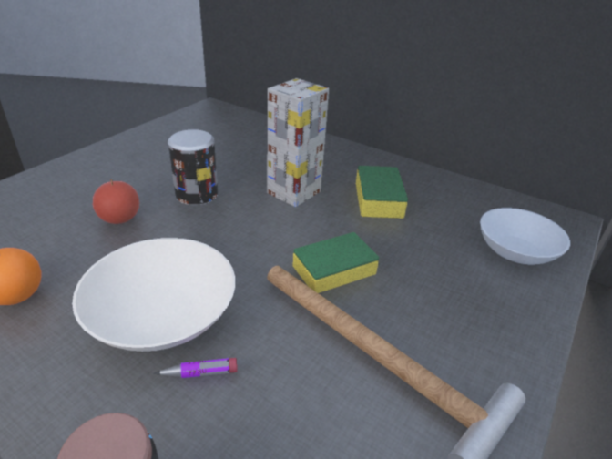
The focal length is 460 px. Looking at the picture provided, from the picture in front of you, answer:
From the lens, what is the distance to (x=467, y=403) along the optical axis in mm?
466

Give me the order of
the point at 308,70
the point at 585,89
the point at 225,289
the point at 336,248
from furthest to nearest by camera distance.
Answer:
the point at 308,70
the point at 585,89
the point at 336,248
the point at 225,289

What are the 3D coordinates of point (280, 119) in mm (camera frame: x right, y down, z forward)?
(-40, -173, 718)

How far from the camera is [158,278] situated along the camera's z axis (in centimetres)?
61.3

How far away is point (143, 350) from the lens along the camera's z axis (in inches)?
18.92

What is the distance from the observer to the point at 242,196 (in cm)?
80.7

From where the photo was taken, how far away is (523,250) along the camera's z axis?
71.4 cm

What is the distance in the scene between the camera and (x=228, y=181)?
2.775ft

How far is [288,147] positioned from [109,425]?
1.625 feet

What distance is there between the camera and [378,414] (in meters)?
0.478

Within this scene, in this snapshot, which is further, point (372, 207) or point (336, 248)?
point (372, 207)

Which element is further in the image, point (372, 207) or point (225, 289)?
point (372, 207)

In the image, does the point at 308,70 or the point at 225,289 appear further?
the point at 308,70

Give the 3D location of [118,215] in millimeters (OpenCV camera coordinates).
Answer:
(-287, -22, 690)

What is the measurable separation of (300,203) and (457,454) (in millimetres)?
472

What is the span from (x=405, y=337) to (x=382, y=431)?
13.2 cm

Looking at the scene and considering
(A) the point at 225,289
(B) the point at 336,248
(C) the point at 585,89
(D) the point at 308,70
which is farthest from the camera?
(D) the point at 308,70

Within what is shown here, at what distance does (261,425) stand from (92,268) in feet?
0.950

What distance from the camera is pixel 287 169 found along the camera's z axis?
759 millimetres

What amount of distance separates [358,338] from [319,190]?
1.163 feet

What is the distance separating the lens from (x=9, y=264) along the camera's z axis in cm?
53.8

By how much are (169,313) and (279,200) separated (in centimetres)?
30.7

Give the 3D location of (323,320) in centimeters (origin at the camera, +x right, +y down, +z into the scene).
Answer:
(2.1, 11.1, 56.5)
